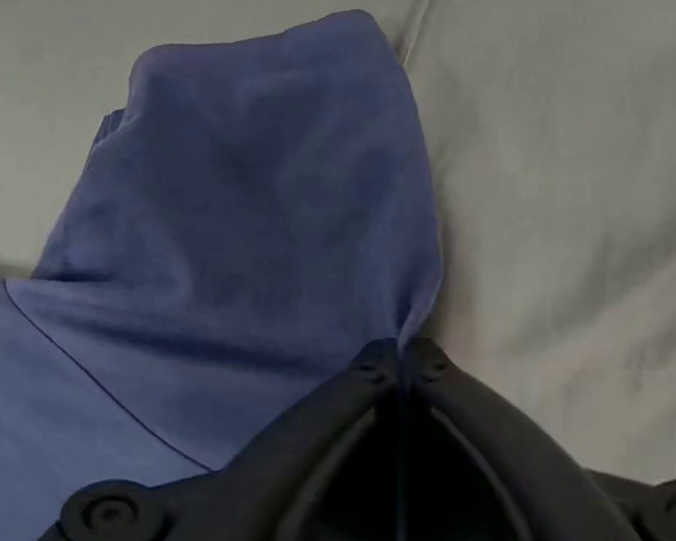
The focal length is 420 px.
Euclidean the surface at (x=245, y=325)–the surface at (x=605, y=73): 175 millimetres.
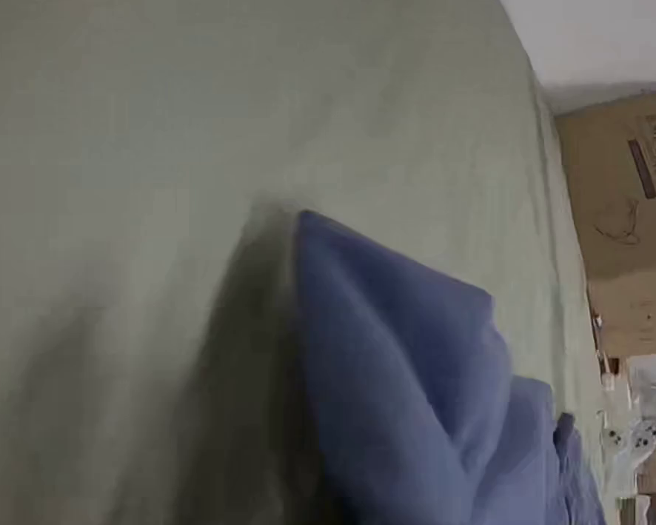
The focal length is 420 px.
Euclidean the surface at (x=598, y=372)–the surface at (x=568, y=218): 333 millimetres.
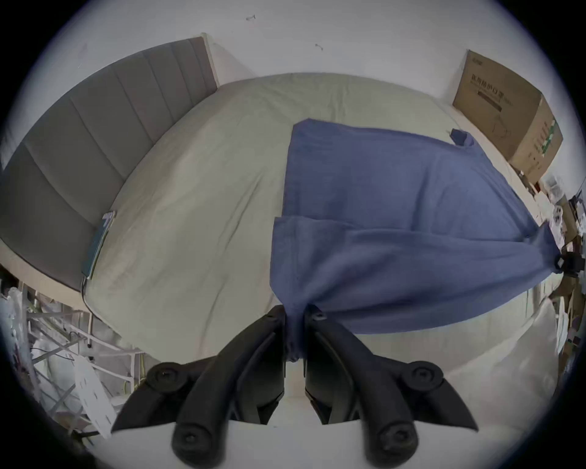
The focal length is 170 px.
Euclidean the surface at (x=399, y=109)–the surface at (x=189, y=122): 672 millimetres.
